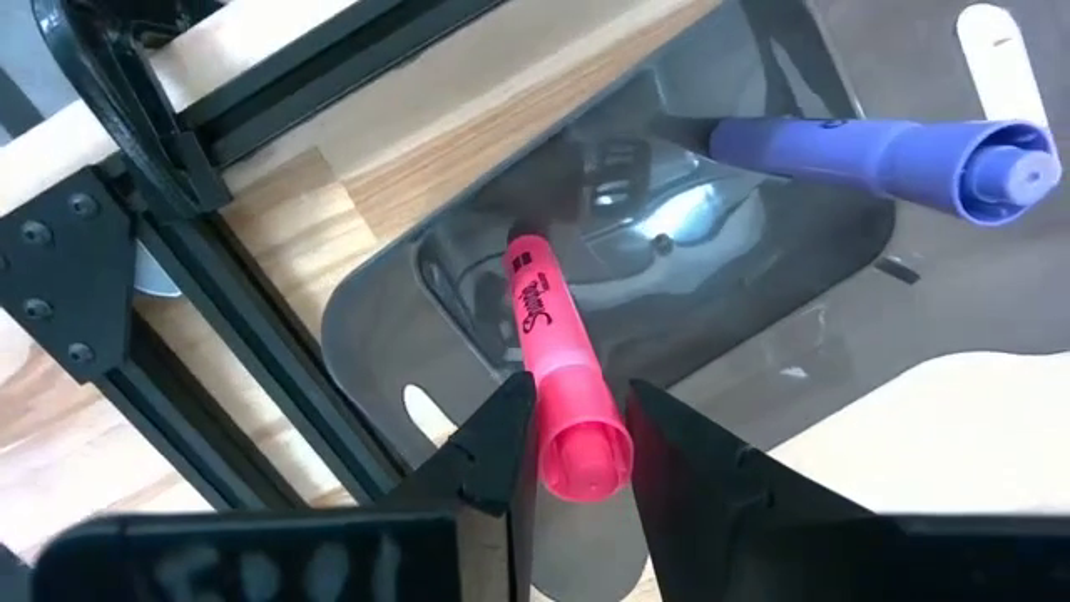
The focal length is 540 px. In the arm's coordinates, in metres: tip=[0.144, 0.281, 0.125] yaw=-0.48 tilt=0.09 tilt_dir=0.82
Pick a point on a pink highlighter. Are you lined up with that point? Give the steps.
Pink highlighter: at (585, 440)
Where the gripper would land: (589, 400)
Gap right in the image ≈ -0.002 m
Gap up in the image ≈ -0.002 m
Image right, in the arm's axes = (cos(yaw), sin(yaw)) = (cos(-0.48), sin(-0.48)) = (0.887, -0.462)
Image up, in the arm's axes = (-sin(yaw), cos(yaw)) = (0.462, 0.887)
Move = gap right × image right + gap up × image up = -0.002 × (0.887, -0.462) + (-0.002) × (0.462, 0.887) = (-0.003, -0.001) m
New position = tip + move = (0.144, 0.281) + (-0.003, -0.001) = (0.141, 0.280) m
Distance to move = √((-0.003)² + (-0.001)²) = 0.003 m
Lined up (within 0.02 m)? 0.003 < 0.02, so yes
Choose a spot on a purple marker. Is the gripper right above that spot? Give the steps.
Purple marker: at (972, 168)
Where the gripper would land: (589, 400)
Gap right in the image ≈ 0.067 m
Gap up in the image ≈ 0.045 m
Image right, in the arm's axes = (cos(yaw), sin(yaw)) = (cos(-0.48), sin(-0.48)) = (0.887, -0.462)
Image up, in the arm's axes = (-sin(yaw), cos(yaw)) = (0.462, 0.887)
Move = gap right × image right + gap up × image up = 0.067 × (0.887, -0.462) + 0.045 × (0.462, 0.887) = (0.080, 0.009) m
New position = tip + move = (0.144, 0.281) + (0.080, 0.009) = (0.224, 0.290) m
Distance to move = √(0.080² + 0.009²) = 0.081 m
Lined up (within 0.02 m)? 0.081 ≥ 0.02, so no
